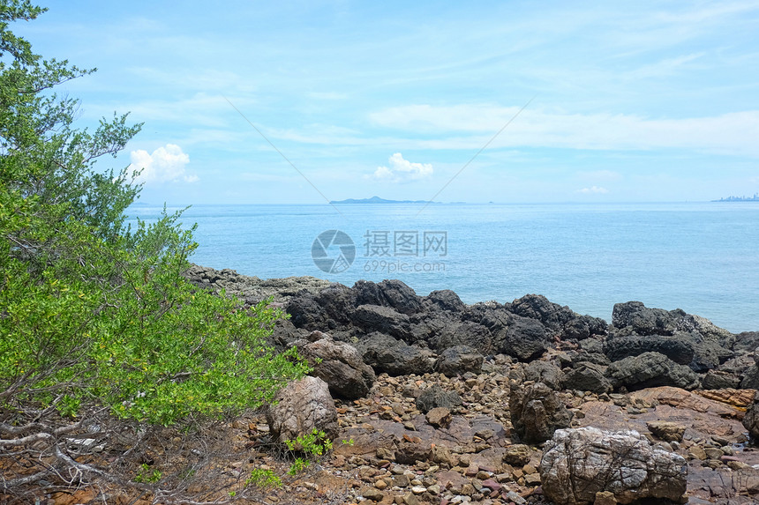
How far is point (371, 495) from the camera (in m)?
6.98
